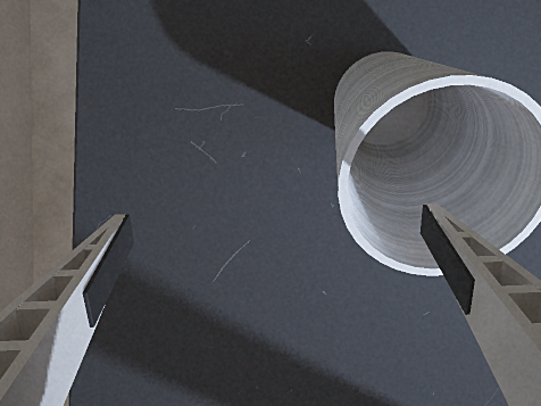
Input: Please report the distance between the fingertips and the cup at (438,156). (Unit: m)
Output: 0.115 m
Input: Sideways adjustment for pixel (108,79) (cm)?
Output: left 8.4 cm
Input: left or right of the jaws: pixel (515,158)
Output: right
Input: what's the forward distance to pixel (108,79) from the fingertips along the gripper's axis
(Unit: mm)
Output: 118 mm
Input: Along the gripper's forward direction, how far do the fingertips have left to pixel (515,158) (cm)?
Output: 3.9 cm
